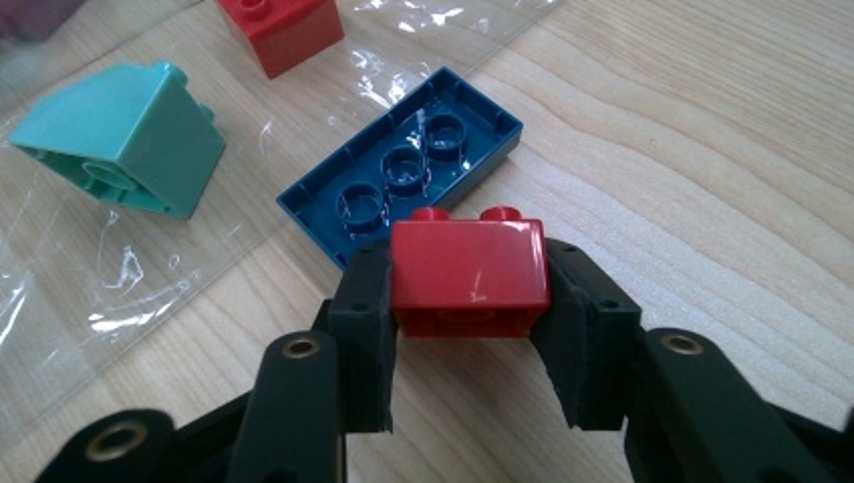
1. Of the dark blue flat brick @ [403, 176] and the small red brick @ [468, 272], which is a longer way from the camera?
The dark blue flat brick lies farther out.
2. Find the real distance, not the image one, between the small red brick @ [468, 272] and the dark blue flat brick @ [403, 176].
Around 5.4 cm.
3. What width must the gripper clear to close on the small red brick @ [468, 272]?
Something like 2.7 cm.
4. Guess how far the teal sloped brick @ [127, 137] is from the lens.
Depth: 10.5 cm.
